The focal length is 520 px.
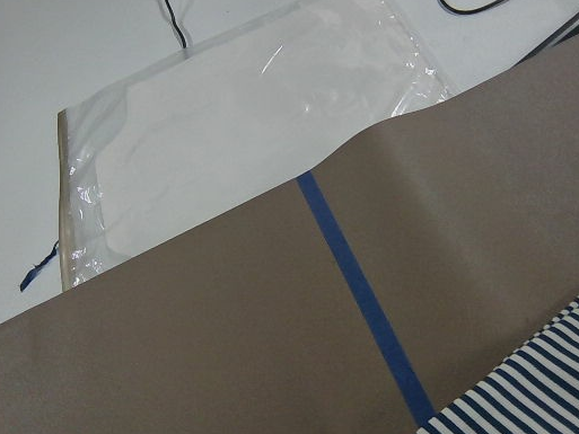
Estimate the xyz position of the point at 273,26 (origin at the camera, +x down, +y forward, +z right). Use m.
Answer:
(-0.200, 0.548, -0.017)

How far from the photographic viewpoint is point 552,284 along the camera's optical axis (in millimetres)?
251

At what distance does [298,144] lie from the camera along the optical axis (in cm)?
46.3

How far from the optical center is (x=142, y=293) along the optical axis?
0.315 meters

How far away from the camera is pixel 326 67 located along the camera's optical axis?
499 millimetres

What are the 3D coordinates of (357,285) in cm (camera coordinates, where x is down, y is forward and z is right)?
(3.6, 27.8, 3.6)

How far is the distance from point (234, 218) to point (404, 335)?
12.4cm

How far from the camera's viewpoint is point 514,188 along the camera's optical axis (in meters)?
0.279

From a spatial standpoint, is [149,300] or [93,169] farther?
[93,169]

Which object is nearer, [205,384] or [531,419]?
[531,419]

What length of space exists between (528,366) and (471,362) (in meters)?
0.030

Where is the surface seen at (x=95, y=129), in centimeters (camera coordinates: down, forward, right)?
(-9.2, 55.0, -20.3)

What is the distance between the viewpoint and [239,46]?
54.7 centimetres

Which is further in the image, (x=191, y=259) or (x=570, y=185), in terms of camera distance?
(x=191, y=259)

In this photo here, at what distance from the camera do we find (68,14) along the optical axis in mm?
670

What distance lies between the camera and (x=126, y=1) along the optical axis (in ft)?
2.121

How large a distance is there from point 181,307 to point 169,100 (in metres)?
0.296

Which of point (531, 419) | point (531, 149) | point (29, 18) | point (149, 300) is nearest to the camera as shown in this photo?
point (531, 419)

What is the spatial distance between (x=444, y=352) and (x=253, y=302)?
104 mm

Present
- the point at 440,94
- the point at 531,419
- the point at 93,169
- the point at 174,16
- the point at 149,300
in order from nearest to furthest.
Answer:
1. the point at 531,419
2. the point at 149,300
3. the point at 440,94
4. the point at 93,169
5. the point at 174,16

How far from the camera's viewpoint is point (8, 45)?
675 mm

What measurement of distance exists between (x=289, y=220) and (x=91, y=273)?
0.228 metres

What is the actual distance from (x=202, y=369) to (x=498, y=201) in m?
0.181
